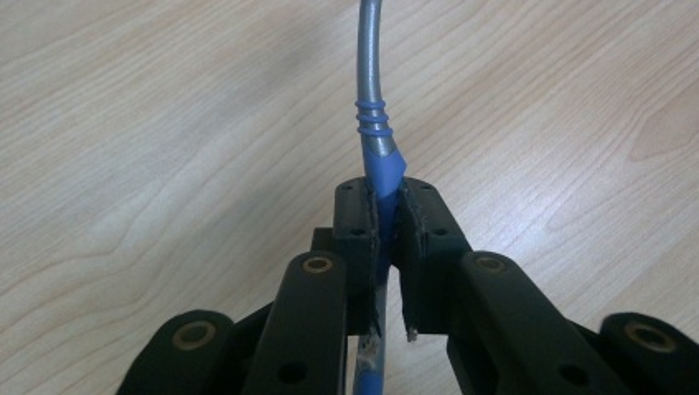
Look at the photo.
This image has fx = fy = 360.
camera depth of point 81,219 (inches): 6.4
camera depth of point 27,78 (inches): 6.5
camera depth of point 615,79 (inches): 7.3
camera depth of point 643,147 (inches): 7.2
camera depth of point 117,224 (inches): 6.4
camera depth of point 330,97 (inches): 6.9
